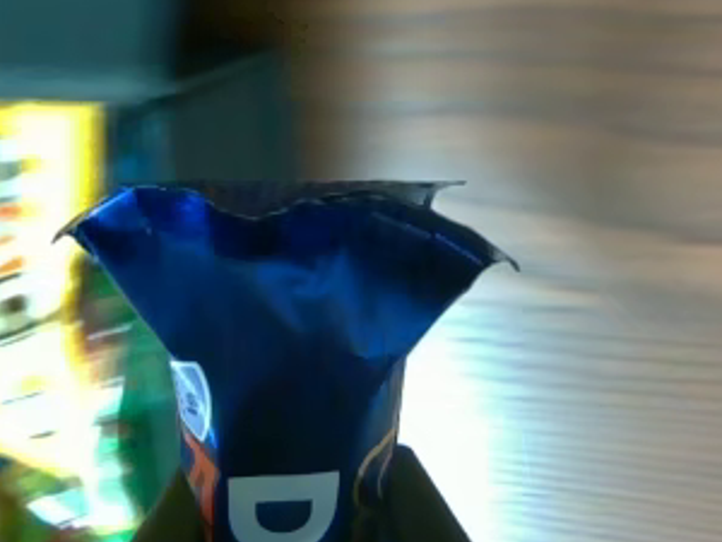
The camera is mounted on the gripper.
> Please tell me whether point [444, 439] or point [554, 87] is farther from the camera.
point [444, 439]
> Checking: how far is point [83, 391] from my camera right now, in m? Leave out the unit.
0.206
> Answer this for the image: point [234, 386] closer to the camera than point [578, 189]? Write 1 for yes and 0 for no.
1
